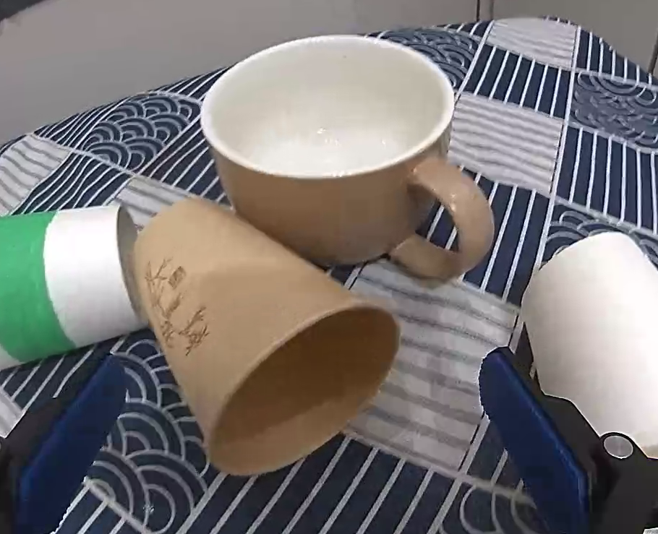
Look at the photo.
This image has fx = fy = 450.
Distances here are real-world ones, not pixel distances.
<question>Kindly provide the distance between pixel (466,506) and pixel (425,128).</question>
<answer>About 14.4 cm</answer>
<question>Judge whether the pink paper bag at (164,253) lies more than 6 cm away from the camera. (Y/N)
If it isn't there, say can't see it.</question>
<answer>can't see it</answer>
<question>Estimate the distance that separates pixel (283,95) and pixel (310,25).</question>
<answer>About 71.0 cm</answer>
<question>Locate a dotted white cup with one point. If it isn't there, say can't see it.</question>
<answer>can't see it</answer>
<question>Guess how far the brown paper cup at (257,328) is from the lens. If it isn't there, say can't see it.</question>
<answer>About 10.9 cm</answer>
